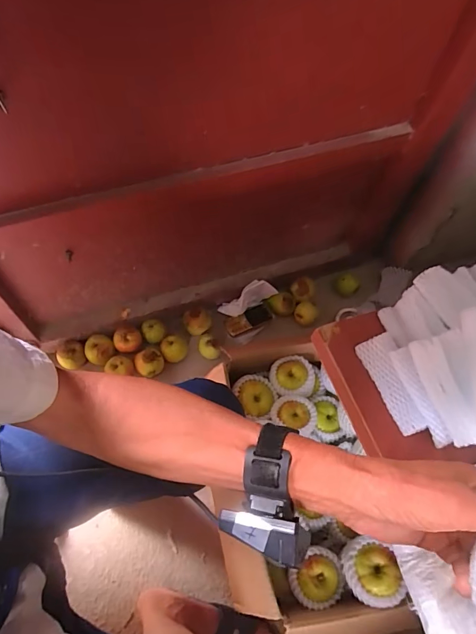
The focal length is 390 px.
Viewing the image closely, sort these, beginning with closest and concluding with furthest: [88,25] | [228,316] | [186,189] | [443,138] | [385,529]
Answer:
[385,529], [88,25], [186,189], [443,138], [228,316]

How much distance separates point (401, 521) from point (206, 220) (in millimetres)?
634

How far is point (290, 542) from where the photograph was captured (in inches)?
11.15

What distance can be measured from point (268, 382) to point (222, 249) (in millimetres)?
336

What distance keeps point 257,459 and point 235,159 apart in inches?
21.32

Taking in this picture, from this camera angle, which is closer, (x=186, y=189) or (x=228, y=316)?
(x=186, y=189)

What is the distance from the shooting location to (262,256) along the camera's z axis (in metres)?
0.969

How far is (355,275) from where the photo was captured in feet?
3.525

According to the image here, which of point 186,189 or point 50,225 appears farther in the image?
point 186,189

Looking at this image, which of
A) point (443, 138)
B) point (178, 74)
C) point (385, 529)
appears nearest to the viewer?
point (385, 529)

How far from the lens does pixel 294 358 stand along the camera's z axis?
70.7 centimetres

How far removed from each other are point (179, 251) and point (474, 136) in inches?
23.53

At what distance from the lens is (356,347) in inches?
20.62

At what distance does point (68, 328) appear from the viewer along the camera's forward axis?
86.0 centimetres

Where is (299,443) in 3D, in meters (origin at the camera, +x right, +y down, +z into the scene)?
(0.048, 0.101, 0.306)

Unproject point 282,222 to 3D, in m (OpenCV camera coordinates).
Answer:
(0.092, -0.200, 0.874)

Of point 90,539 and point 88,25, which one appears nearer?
point 88,25

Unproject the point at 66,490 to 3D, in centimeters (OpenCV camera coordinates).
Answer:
(-19.4, 19.7, 41.1)

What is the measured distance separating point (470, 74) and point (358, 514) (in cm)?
74.5

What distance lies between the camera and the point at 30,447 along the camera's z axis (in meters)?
0.414

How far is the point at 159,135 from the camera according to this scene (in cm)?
60.9

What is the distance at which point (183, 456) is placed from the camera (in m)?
0.320

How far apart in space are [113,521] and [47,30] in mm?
777
